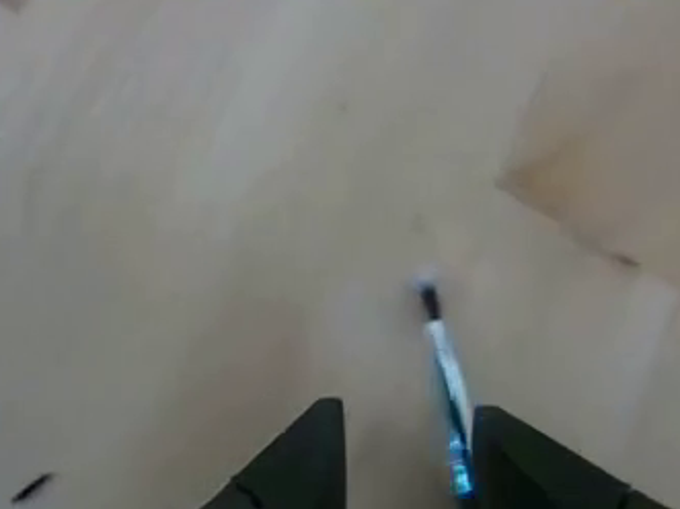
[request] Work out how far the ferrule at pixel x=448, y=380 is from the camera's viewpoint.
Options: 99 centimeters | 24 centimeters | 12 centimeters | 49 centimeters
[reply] 12 centimeters
